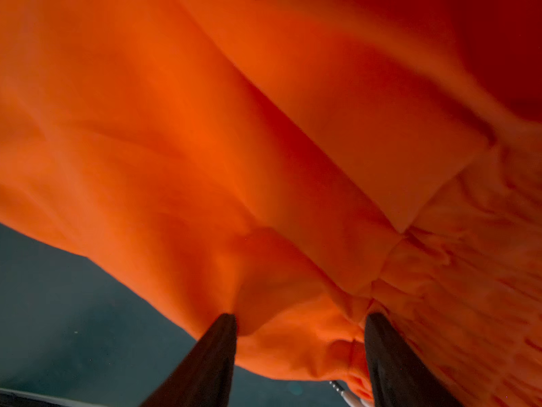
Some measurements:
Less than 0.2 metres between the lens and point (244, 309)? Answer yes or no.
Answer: Yes.
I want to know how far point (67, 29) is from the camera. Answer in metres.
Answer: Depth: 0.070 metres.
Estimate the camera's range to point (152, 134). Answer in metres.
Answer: It's about 0.081 metres away.
